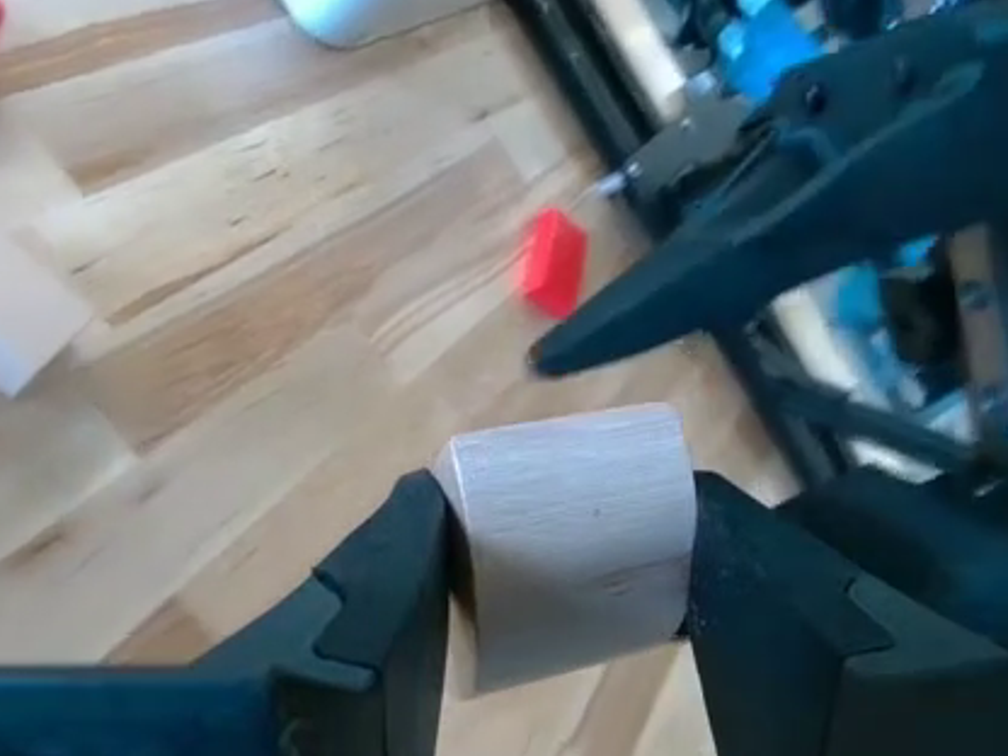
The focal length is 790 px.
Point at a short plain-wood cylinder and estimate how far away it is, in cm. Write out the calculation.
Position in the image: (568, 485)
Edges: (552, 419), (590, 666)
Size in the image = √((590 - 552)² + (666 - 419)²) = 250 px
Physical size ≈ 3.2 cm
Depth = focal length · physical size / size in the image = 790 · 3.2 / 250 = 10.1 cm
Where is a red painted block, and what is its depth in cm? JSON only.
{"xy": [556, 238], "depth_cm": 46.0}
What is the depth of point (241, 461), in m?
0.306
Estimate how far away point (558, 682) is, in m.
0.381
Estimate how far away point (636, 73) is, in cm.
59.3
